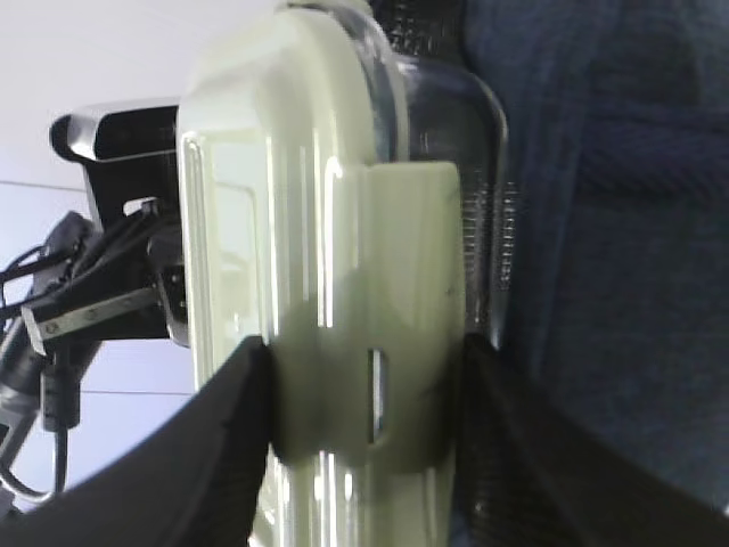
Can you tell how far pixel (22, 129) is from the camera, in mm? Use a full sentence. The distance between the lens and pixel (22, 129) is 732 mm.
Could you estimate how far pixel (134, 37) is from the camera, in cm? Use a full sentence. The depth of pixel (134, 37) is 70.3 cm.
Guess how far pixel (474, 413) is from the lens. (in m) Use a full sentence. In this image, the depth of pixel (474, 413) is roughly 0.097 m.
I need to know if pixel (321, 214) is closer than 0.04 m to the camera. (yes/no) no
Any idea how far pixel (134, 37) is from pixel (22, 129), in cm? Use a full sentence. Taking depth into account, pixel (134, 37) and pixel (22, 129) are 19.4 cm apart.
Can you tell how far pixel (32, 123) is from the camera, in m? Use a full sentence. The z-distance from the camera to pixel (32, 123) is 0.731 m.
